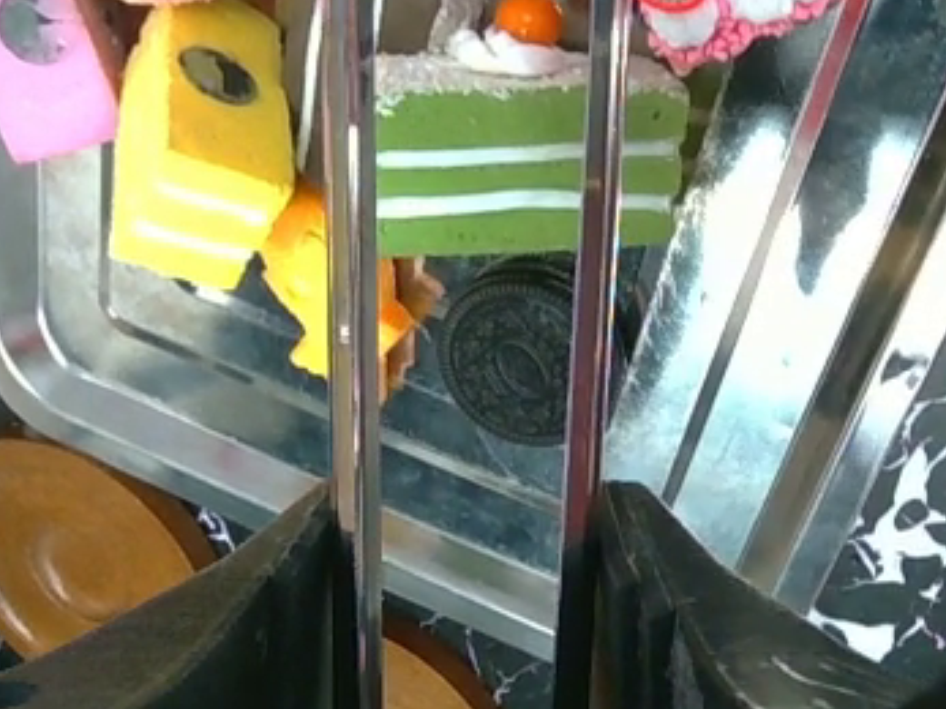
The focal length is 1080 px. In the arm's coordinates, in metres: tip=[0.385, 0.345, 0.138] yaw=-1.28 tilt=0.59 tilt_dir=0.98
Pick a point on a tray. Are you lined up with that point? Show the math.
Tray: at (761, 424)
Spot straight below the gripper: (679, 254)
Offset right in the picture ≈ 0.022 m
Offset up in the picture ≈ -0.041 m
Picture right, in the arm's axes = (cos(yaw), sin(yaw)) = (cos(-1.28), sin(-1.28)) = (0.287, -0.958)
Picture up, in the arm's axes = (-sin(yaw), cos(yaw)) = (0.958, 0.287)
Move = offset right × picture right + offset up × picture up = 0.022 × (0.287, -0.958) + (-0.041) × (0.958, 0.287) = (-0.033, -0.033) m
New position = tip + move = (0.385, 0.345) + (-0.033, -0.033) = (0.352, 0.312) m
Length of the move = √((-0.033)² + (-0.033)²) = 0.047 m
Lined up (within 0.02 m)? 0.047 ≥ 0.02, so no
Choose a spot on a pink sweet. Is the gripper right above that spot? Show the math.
Pink sweet: at (28, 34)
Spot straight below the gripper: (679, 254)
Offset right in the picture ≈ -0.140 m
Offset up in the picture ≈ 0.046 m
Picture right, in the arm's axes = (cos(yaw), sin(yaw)) = (cos(-1.28), sin(-1.28)) = (0.287, -0.958)
Picture up, in the arm's axes = (-sin(yaw), cos(yaw)) = (0.958, 0.287)
Move = offset right × picture right + offset up × picture up = -0.140 × (0.287, -0.958) + 0.046 × (0.958, 0.287) = (0.004, 0.147) m
New position = tip + move = (0.385, 0.345) + (0.004, 0.147) = (0.389, 0.492) m
Length of the move = √(0.004² + 0.147²) = 0.147 m
Lined up (within 0.02 m)? 0.147 ≥ 0.02, so no
